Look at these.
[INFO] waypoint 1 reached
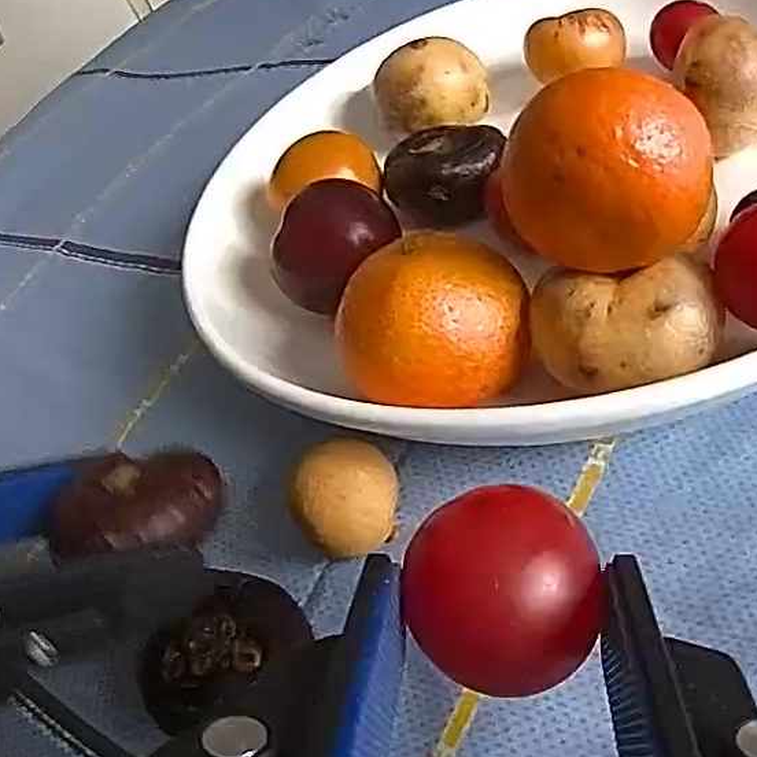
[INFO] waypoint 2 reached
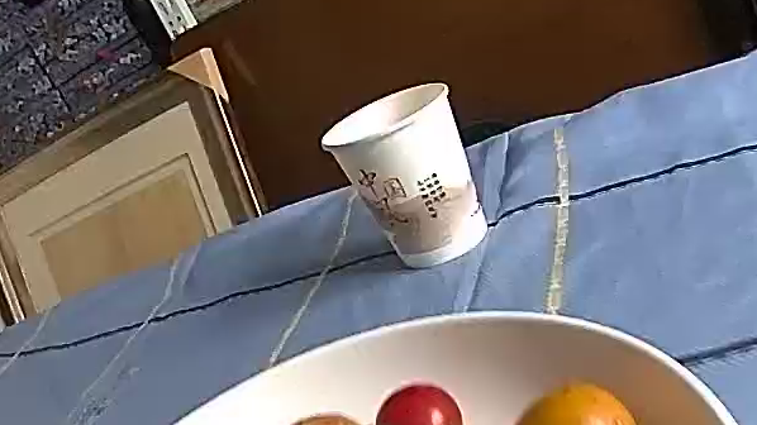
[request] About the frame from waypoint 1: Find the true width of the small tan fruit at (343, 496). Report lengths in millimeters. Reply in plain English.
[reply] I'd put it at 27 millimetres.
